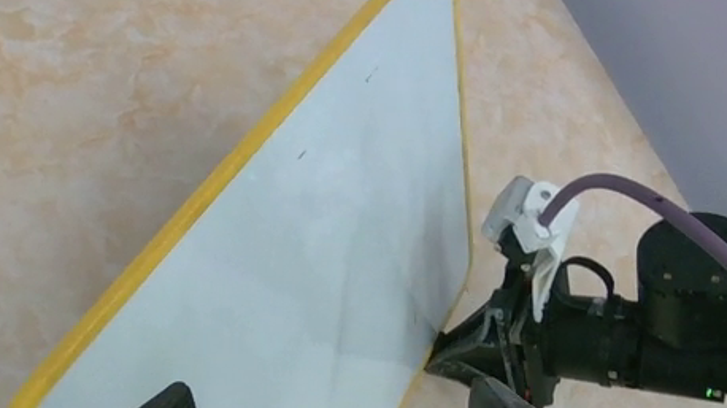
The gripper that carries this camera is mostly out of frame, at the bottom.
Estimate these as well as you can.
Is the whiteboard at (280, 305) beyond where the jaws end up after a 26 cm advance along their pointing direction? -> no
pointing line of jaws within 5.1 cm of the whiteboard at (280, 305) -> no
